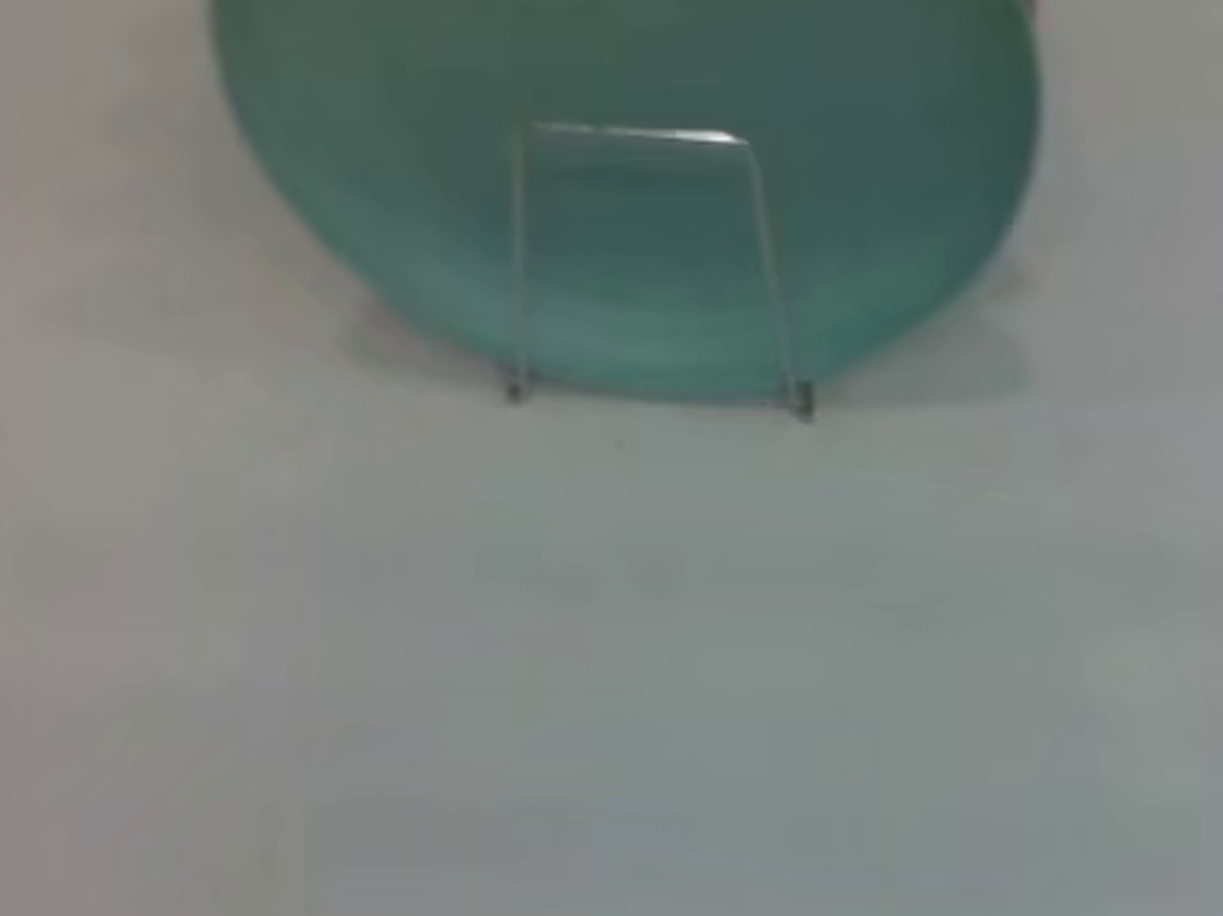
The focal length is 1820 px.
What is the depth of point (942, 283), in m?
0.515
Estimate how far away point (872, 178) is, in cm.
51.1
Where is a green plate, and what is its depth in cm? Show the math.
Pixel: (626, 40)
Opposite edges: (256, 153), (1035, 153)
Size in the image = 1035 - 256 = 779 px
Physical size ~ 20.7 cm
Depth = focal length * physical size / size in the image = 1820 * 20.7 / 779 = 48.4 cm
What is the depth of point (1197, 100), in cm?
60.5
